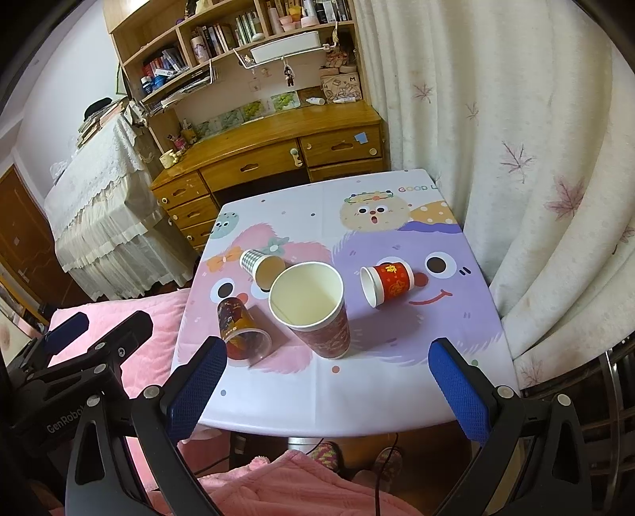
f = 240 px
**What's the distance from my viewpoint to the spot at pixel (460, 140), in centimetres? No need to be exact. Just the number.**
44

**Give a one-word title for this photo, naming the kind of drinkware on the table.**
Cups

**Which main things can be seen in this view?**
Four cups, a cartoon tablecloth, a wooden desk with shelves, a pale curtain, pink fabric and black gripper jaws are in view.

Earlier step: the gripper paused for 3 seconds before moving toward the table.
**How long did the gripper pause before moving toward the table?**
The gripper paused for 3 seconds.

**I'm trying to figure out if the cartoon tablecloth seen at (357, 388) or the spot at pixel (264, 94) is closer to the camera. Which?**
cartoon tablecloth seen at (357, 388)

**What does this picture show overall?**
A pair of black gripper jaws reaches toward a cartoon-covered table holding several cups, with a wooden desk and a leaf-patterned curtain behind it.

